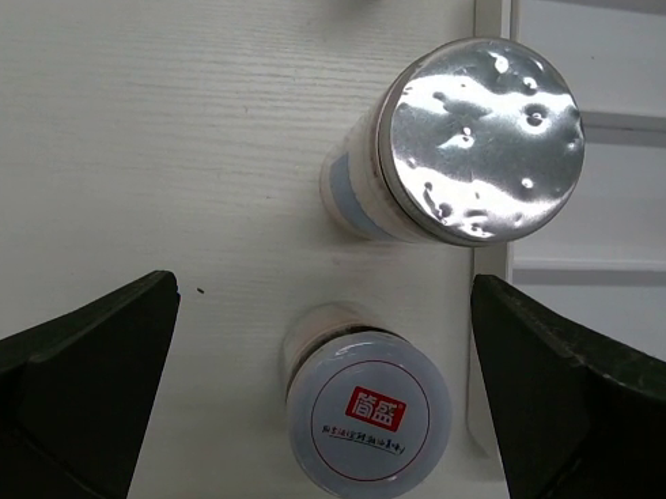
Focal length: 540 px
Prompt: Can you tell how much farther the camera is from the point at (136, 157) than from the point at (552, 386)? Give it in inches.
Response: 7.0 inches

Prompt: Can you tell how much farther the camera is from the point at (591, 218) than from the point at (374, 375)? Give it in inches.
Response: 4.1 inches

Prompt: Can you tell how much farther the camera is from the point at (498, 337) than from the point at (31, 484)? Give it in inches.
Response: 1.6 inches

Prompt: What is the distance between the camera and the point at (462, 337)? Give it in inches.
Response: 11.7 inches

